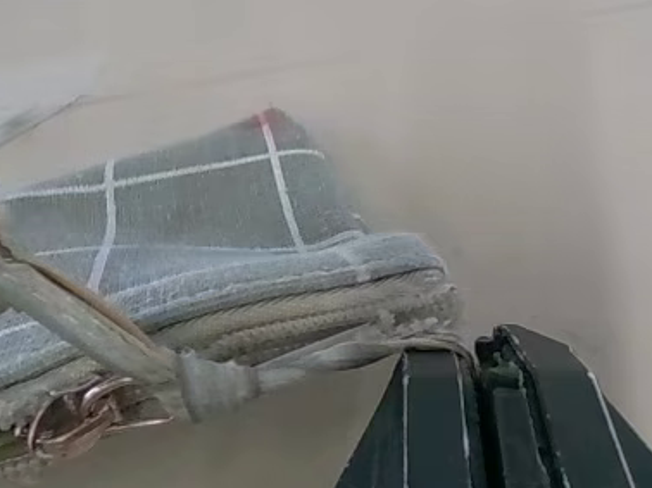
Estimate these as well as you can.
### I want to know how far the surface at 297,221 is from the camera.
5.7 inches

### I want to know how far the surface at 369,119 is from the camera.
7.3 inches

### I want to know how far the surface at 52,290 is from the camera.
3.3 inches

